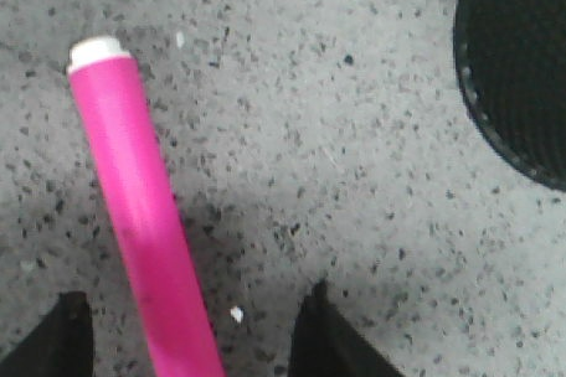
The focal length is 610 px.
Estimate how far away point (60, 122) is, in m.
0.148
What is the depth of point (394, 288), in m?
0.164
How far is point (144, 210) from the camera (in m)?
0.138
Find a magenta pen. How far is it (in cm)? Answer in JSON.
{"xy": [102, 71], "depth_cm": 13.6}
